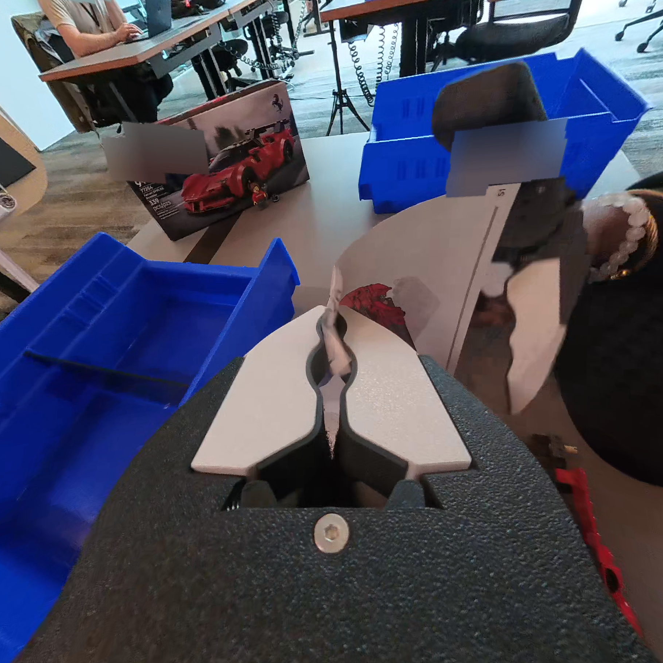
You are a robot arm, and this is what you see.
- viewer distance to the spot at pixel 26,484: 270 millimetres
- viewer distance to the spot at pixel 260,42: 3072 millimetres
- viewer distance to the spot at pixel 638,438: 195 millimetres
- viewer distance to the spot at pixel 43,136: 3521 millimetres
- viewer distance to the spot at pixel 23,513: 257 millimetres
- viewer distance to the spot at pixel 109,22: 2057 millimetres
